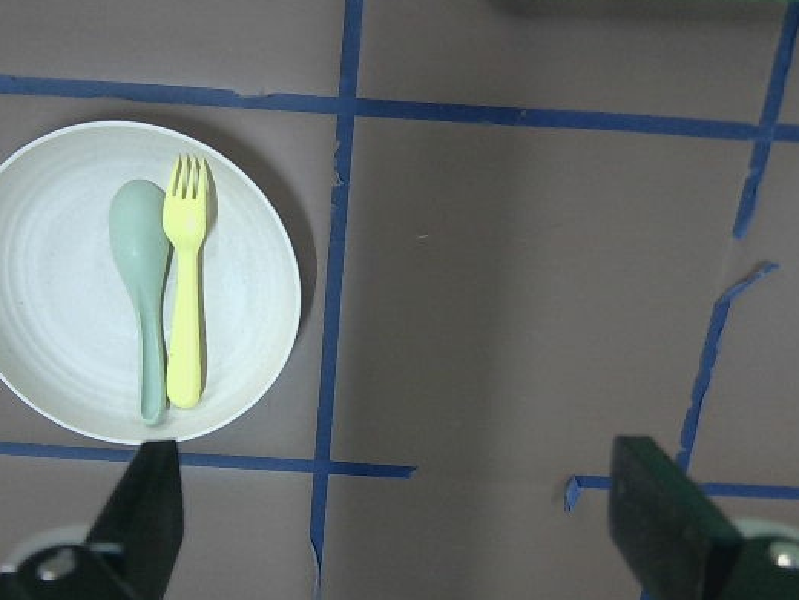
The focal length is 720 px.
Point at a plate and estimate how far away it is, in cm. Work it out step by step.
Location: (45, 300)
Edges: (129, 121), (129, 444)
Size in the image = 444 − 121 = 323 px
True size ≈ 19.5 cm
Depth = focal length × true size / size in the image = 720 × 19.5 / 323 = 43.5 cm
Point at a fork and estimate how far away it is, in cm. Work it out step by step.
Location: (184, 207)
Edges: (179, 405), (186, 155)
Size in the image = √((186 − 179)² + (405 − 155)²) = 250 px
True size ≈ 15.2 cm
Depth = focal length × true size / size in the image = 720 × 15.2 / 250 = 43.8 cm
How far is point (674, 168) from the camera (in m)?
0.410
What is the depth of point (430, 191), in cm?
41.7
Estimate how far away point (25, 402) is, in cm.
46.5
